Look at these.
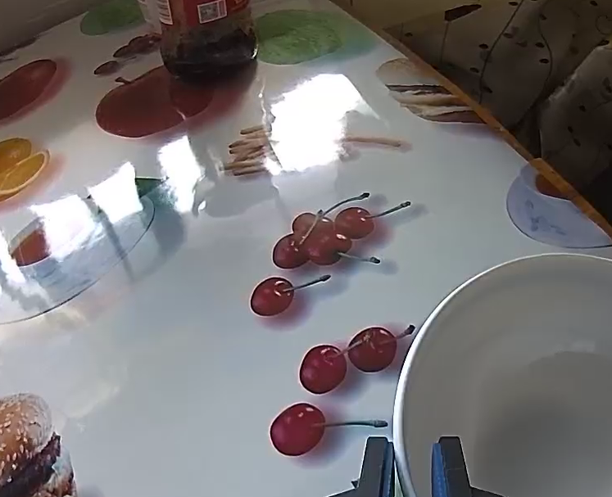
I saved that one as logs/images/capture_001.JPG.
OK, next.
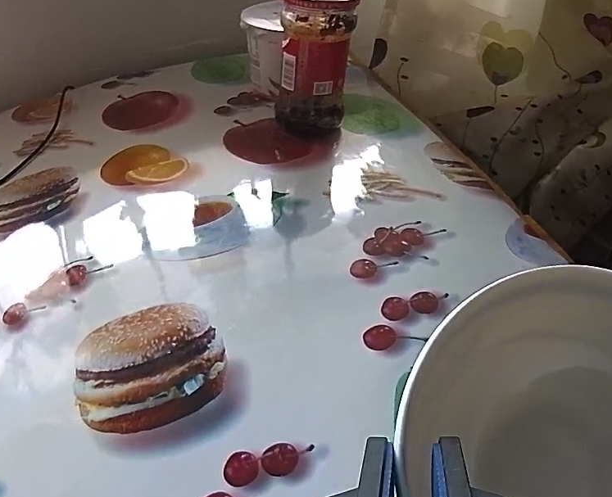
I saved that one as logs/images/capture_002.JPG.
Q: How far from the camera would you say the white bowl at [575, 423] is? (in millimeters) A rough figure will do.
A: About 140 mm from the camera.
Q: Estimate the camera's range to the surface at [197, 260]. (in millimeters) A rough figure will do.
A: It's 341 mm away.
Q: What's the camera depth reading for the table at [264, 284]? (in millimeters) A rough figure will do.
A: Around 326 mm.
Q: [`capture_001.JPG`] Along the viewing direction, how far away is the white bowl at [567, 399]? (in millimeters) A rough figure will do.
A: Looks like 141 mm.
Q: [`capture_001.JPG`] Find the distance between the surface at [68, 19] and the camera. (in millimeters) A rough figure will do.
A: It's roughly 435 mm from the lens.
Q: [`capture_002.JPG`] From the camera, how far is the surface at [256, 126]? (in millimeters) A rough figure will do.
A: Its depth is about 475 mm.
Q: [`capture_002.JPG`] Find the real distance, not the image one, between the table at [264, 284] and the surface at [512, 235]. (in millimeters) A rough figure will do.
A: Around 194 mm.
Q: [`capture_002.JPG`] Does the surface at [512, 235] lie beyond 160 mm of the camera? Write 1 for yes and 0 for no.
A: 1
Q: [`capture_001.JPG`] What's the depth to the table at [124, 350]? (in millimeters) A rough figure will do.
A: The table at [124, 350] sits about 200 mm away.
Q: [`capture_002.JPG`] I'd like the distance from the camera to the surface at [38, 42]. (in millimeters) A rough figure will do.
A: Around 509 mm.
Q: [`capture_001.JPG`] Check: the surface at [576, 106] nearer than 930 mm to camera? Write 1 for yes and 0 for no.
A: 1
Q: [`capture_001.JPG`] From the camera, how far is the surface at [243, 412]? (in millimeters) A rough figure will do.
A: Roughly 179 mm from the viewpoint.
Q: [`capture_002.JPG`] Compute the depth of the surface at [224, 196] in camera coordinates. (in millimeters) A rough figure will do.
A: Maybe 393 mm.
